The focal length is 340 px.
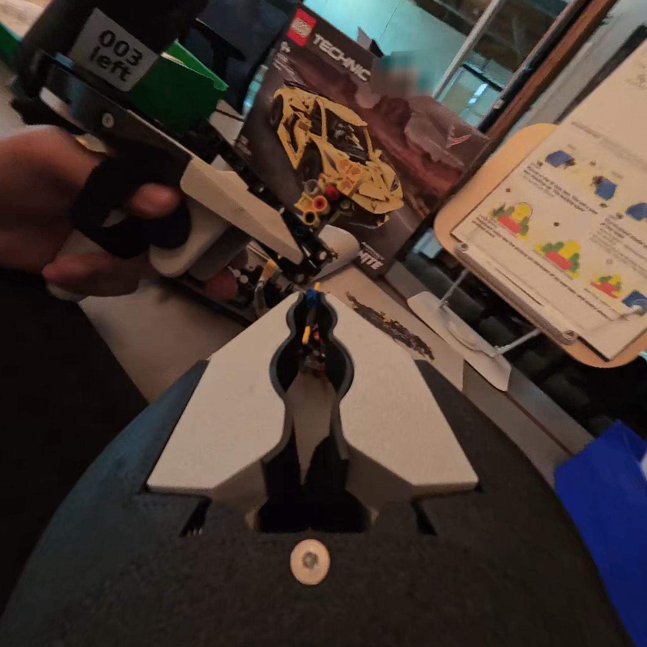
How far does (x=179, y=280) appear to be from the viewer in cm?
30.1

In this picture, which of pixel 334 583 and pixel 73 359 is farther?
pixel 73 359

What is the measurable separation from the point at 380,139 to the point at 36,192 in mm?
495

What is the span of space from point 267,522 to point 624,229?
23.18 inches

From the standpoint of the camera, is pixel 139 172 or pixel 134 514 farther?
pixel 139 172

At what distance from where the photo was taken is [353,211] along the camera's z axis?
587 millimetres

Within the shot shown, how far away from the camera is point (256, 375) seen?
8.9 cm

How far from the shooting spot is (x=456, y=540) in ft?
0.182

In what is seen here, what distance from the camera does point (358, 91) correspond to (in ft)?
1.757

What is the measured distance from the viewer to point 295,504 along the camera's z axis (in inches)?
8.58

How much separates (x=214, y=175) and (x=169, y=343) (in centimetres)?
15.3

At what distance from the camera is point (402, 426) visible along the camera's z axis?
7.6 centimetres

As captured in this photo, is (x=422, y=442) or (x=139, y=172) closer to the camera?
(x=422, y=442)

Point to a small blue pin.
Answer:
(311,297)

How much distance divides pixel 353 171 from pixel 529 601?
0.175 metres

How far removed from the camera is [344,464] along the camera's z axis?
70 mm

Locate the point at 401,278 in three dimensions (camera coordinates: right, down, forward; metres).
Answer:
(0.158, -0.092, 0.696)

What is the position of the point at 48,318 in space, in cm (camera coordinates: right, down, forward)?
(-16.4, -0.3, 19.6)
